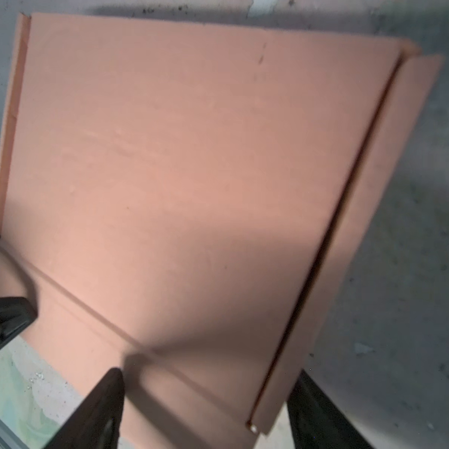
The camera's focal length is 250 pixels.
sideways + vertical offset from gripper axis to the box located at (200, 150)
right: 1 mm, up: 74 mm
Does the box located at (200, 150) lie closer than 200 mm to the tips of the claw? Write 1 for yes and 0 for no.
1
